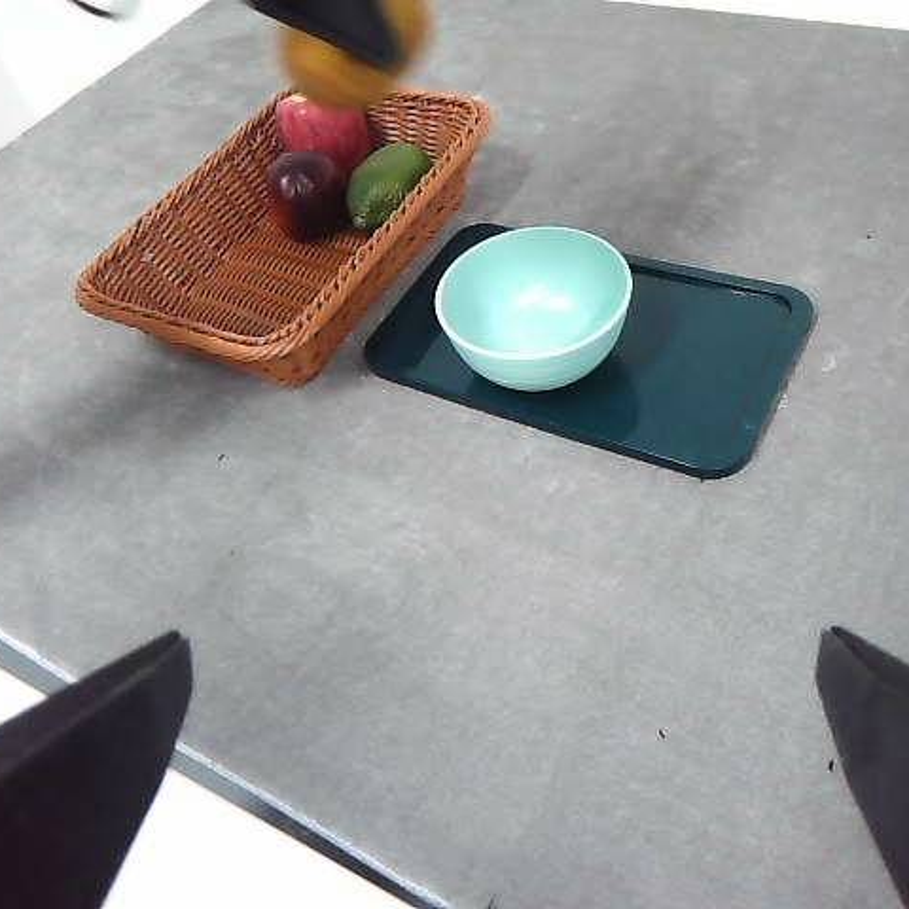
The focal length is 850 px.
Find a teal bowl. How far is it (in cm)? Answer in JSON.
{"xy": [533, 303], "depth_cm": 56.6}
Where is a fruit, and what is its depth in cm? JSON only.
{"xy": [381, 180], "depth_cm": 61.6}
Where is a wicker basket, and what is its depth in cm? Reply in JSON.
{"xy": [205, 273], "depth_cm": 65.4}
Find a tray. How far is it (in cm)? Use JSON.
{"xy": [684, 392], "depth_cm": 52.4}
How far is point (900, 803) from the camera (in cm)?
10.1
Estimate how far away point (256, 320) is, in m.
0.61
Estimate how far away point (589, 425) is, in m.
0.52
